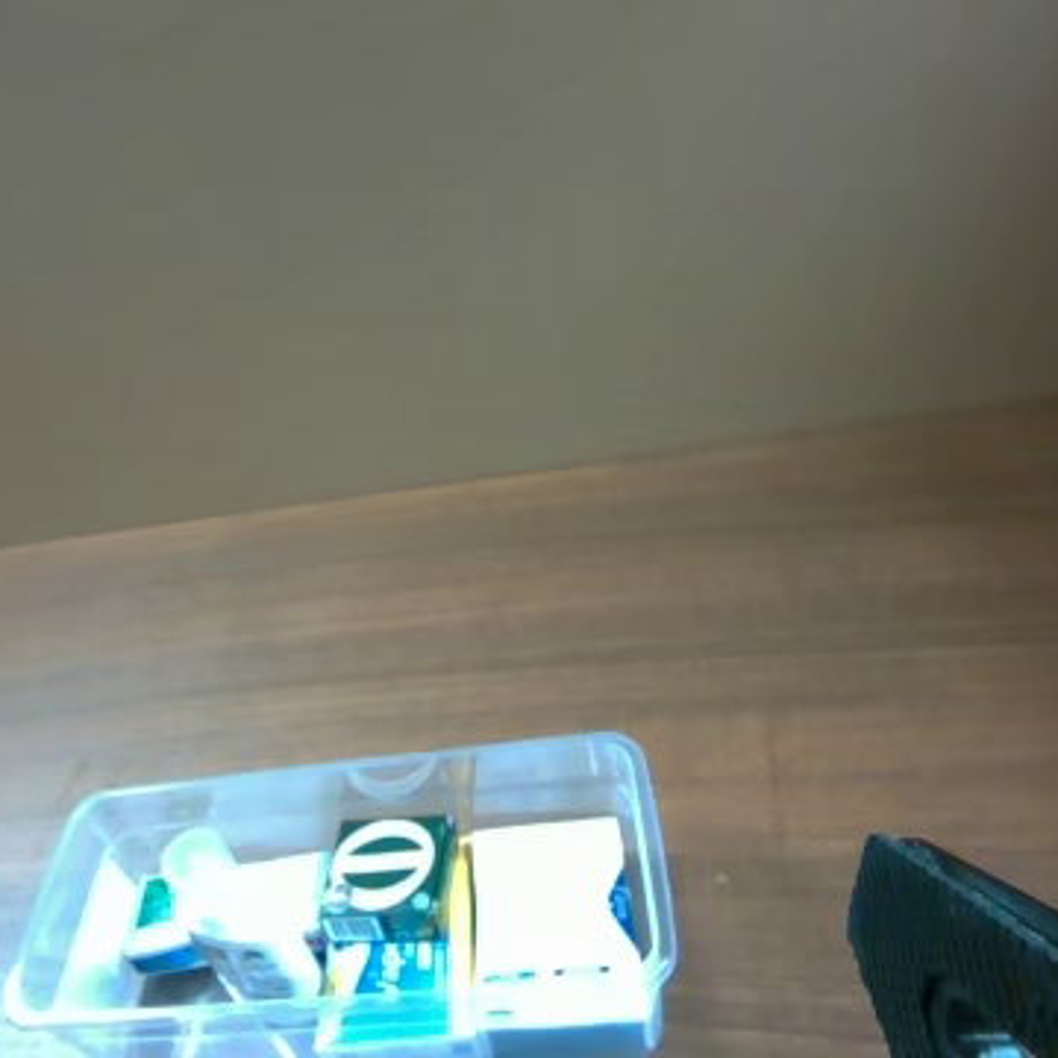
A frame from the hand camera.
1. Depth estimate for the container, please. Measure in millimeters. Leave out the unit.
504
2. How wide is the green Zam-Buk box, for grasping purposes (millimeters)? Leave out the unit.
64
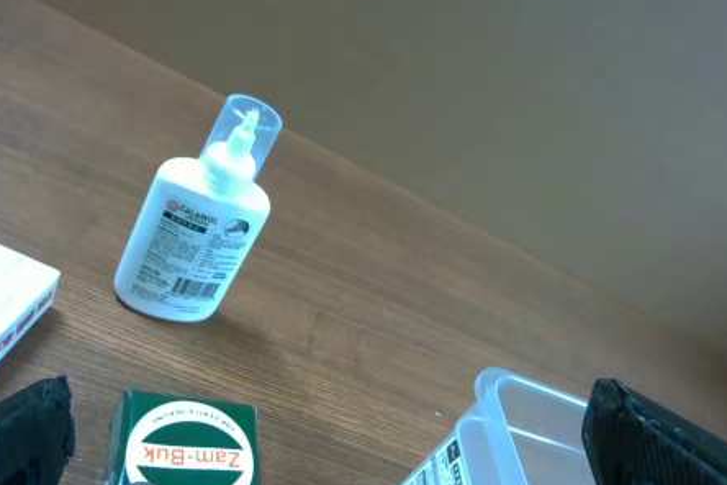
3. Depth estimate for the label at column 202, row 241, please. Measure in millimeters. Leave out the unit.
281
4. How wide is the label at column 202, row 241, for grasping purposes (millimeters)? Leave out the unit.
50
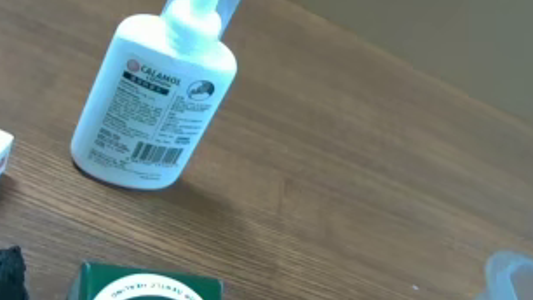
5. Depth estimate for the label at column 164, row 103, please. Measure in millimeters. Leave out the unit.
281
